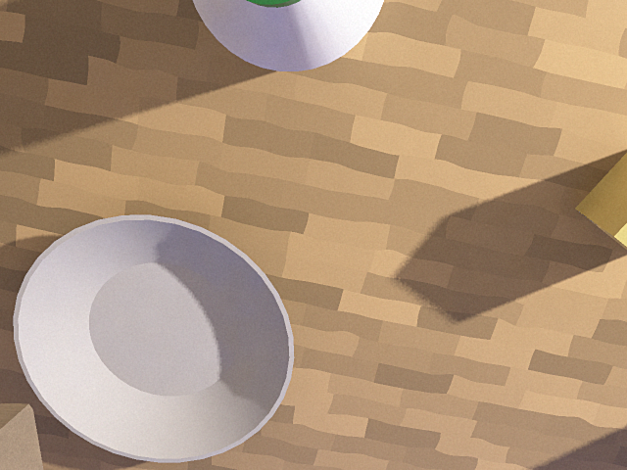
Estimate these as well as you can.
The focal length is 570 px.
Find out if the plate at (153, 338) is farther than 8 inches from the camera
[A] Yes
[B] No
[A]
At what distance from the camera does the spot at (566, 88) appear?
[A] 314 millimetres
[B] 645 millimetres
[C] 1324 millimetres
[A]
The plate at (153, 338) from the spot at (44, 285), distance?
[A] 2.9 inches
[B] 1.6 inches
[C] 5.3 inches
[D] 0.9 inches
[A]
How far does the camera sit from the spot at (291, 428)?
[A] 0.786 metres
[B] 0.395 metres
[B]
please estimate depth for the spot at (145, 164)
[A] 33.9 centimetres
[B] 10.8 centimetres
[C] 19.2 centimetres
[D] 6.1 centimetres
[A]
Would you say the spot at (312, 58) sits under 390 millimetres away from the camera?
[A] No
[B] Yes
[B]
